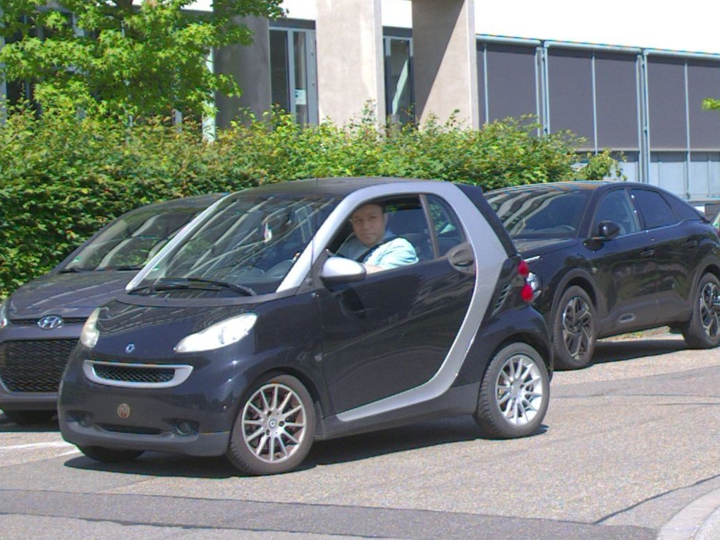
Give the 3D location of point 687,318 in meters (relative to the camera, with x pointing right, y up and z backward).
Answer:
(3.23, -0.48, -23.74)

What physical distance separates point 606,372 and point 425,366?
3.74 metres

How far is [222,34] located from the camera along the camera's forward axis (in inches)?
933

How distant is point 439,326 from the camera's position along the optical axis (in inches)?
530

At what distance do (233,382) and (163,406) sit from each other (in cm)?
41

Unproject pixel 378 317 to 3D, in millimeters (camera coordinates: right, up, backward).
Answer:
(102, -259, -13220)

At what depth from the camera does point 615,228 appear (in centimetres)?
1984

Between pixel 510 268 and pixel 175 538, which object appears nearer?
pixel 175 538

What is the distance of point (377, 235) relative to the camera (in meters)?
13.1

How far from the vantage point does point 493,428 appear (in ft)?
45.0

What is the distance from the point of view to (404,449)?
1279 cm

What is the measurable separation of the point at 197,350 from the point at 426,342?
1303 millimetres

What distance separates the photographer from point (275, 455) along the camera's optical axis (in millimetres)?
12569

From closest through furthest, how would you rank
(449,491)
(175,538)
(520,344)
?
(175,538) < (449,491) < (520,344)

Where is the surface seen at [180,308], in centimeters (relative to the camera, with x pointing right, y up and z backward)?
(-95, -20, -1289)

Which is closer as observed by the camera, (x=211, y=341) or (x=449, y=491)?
(x=449, y=491)

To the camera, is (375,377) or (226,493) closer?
(226,493)

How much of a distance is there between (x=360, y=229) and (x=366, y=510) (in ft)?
10.7

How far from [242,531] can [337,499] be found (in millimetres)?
859

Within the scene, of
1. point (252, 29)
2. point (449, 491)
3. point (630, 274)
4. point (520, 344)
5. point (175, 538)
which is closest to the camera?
point (175, 538)

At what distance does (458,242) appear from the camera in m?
13.8

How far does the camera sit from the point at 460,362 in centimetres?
1365

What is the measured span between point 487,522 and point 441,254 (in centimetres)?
371
